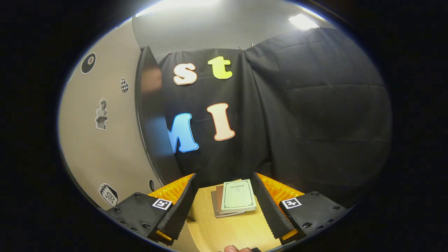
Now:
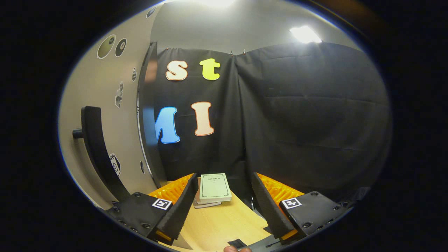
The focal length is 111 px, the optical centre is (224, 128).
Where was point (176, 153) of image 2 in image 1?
[196, 161]
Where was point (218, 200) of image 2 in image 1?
[242, 210]
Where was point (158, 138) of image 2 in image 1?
[176, 147]
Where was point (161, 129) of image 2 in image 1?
[177, 138]
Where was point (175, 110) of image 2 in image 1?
[190, 116]
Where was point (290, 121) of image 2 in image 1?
[316, 115]
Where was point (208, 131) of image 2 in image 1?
[229, 134]
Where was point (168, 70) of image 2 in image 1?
[175, 74]
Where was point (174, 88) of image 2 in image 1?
[185, 93]
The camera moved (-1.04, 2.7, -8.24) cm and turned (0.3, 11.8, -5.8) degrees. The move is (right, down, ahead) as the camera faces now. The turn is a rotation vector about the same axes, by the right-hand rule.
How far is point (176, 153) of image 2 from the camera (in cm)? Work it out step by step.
In image 1: (196, 161)
Lens distortion: too large to triangulate
Depth: about 82.8 cm
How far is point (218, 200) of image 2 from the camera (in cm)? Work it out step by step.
In image 1: (242, 210)
Lens distortion: too large to triangulate
Depth: about 48.3 cm
